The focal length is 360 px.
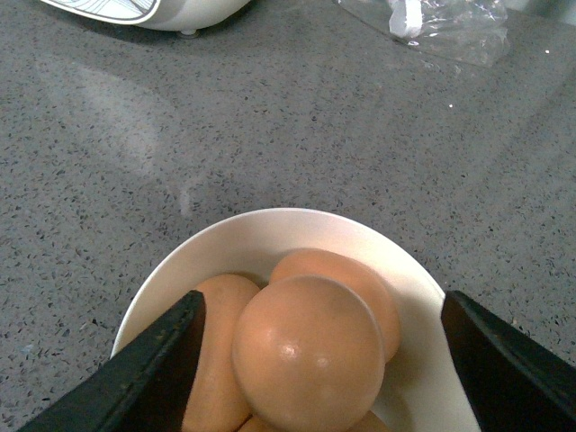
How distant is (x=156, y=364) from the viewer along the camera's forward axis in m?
0.070

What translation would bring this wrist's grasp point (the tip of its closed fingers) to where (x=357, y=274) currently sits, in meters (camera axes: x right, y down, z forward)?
(0.018, -0.002, 0.035)

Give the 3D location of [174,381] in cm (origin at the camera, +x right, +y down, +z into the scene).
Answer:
(-2.6, 3.6, 7.9)

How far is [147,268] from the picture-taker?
17.2 cm

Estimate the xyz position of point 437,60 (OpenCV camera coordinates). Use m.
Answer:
(0.133, -0.143, 0.318)

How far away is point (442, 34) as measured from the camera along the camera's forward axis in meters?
0.309

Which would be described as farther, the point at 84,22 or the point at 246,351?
the point at 84,22

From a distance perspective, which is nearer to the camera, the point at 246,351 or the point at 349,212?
the point at 246,351

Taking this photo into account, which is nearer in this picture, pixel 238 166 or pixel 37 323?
pixel 37 323

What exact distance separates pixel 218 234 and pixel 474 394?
0.094 metres

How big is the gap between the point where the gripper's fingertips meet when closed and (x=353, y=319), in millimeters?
14

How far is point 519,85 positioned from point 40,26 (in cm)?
39.8

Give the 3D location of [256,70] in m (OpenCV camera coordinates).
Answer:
(-0.025, -0.116, 0.276)

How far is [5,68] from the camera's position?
0.797 feet

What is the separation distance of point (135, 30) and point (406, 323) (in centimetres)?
29.8

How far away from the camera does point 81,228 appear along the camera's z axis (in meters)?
0.181

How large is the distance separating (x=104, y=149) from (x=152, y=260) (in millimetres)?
84

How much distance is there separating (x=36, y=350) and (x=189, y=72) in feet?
0.668

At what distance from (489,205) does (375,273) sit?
5.01 inches

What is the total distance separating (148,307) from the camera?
117 mm

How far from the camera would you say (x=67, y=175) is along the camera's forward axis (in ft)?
0.651

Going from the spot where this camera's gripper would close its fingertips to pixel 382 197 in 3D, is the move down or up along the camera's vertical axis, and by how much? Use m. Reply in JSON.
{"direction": "up", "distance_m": 0.037}

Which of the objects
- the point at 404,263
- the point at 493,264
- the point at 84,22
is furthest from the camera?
the point at 84,22

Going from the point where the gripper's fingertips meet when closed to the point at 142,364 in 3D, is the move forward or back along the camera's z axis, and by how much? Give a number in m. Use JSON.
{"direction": "back", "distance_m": 0.031}

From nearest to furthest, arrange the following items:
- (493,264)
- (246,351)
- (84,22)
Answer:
(246,351) < (493,264) < (84,22)

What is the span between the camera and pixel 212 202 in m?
0.200

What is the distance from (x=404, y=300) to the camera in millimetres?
138
